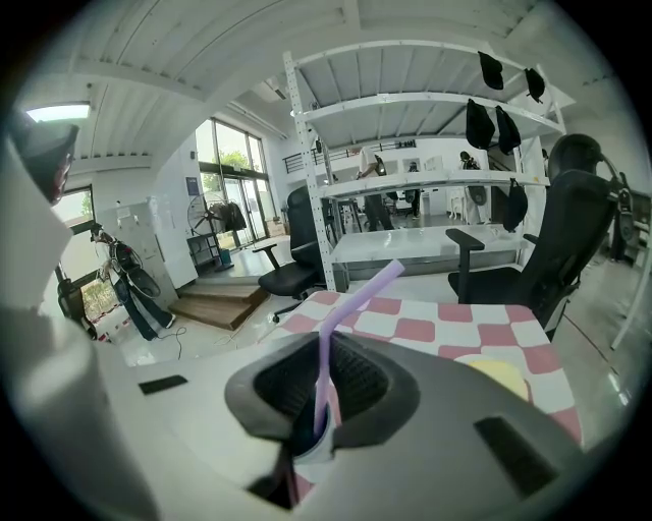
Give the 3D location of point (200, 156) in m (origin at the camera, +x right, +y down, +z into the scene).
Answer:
(-3.224, -2.617, 2.842)

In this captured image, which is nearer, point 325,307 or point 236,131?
point 325,307

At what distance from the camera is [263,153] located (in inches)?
201.93

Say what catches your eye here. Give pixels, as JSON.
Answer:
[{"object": "windows", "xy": [228, 154]}]

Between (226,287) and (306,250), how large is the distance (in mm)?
1604

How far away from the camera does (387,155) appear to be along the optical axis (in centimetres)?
495.9

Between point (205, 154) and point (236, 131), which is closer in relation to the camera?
point (205, 154)

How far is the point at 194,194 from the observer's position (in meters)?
2.64

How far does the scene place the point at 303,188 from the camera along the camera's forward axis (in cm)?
128.1

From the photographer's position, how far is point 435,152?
370.2 centimetres

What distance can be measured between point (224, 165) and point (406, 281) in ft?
17.33

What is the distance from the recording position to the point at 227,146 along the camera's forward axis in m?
3.67

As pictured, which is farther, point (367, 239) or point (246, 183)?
point (246, 183)

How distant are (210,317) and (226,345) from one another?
49.0 cm

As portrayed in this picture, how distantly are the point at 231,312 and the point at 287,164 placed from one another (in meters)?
6.50

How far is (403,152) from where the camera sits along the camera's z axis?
15.493 feet

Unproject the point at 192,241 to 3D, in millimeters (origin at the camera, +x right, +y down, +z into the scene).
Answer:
(-2645, -319, 2464)

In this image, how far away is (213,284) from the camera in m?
2.07
